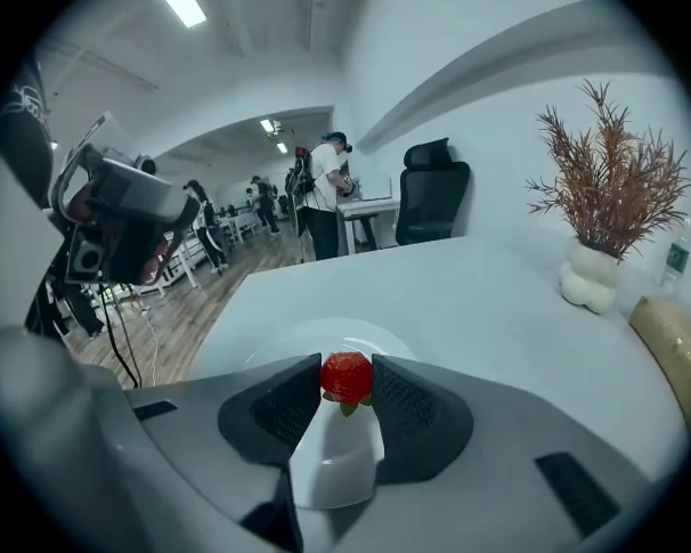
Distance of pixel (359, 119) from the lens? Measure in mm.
1520 mm.

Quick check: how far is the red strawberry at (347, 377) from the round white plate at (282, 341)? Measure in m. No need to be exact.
0.09 m.

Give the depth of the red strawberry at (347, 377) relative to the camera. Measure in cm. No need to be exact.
9 cm.

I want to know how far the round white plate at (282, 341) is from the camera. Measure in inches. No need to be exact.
6 in.

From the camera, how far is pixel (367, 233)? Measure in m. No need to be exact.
1.16 m.

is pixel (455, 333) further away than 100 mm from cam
Yes.

